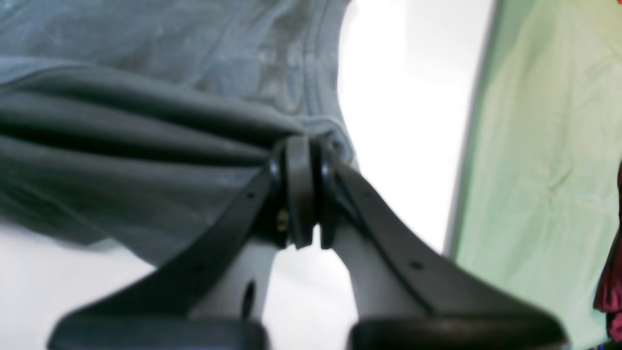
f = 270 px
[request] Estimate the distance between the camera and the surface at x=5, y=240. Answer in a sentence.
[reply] The distance from the camera to the surface at x=5, y=240 is 15.6 cm.
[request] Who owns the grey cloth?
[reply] Can't tell from the photo.
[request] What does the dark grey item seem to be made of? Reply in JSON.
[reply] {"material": "fabric"}
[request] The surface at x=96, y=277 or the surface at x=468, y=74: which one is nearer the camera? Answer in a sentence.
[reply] Weighing the surface at x=96, y=277 against the surface at x=468, y=74 for camera distance, the nearer is the surface at x=96, y=277.
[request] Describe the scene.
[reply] A black gripper is over a dark grey, folded cloth lying on a white surface. To the right is a pale green area, with something dark red at the far right edge.
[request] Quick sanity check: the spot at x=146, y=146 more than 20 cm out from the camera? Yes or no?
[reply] No.
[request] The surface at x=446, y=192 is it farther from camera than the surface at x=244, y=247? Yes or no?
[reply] Yes.
